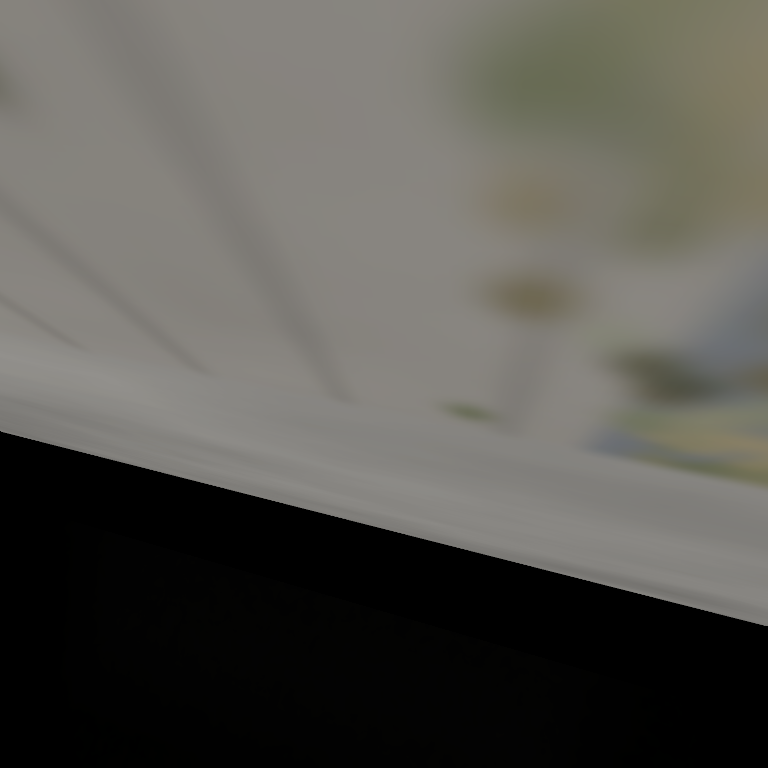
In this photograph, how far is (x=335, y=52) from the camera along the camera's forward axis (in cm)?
13.3

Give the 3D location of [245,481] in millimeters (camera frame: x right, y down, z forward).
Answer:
(-400, 281, 1417)

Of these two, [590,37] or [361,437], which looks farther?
[361,437]

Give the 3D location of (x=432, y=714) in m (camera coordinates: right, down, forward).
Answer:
(0.147, 1.003, 1.491)

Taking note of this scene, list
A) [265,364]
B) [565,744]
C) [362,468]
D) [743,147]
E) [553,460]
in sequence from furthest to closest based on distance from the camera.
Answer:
[565,744], [362,468], [553,460], [265,364], [743,147]

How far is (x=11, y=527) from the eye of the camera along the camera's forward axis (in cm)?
189.5

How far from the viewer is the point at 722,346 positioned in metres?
0.213

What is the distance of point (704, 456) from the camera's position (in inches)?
13.33

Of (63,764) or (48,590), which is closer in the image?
(63,764)

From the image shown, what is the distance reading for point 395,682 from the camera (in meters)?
1.535

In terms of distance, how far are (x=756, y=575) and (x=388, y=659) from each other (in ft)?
3.786

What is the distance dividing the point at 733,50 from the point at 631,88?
0.021m

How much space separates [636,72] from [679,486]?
0.389 metres

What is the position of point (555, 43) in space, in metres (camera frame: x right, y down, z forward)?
(0.041, -0.081, 0.117)

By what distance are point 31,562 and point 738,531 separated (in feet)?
7.220

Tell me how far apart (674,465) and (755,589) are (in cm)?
72.3

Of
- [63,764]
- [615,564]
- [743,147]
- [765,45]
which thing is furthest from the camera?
[63,764]

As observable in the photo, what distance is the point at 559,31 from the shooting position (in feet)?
0.374

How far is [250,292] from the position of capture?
28.0 cm

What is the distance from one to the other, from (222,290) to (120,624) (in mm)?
1867

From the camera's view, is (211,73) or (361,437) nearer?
(211,73)

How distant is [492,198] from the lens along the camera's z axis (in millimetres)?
167

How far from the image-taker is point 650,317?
0.207 m
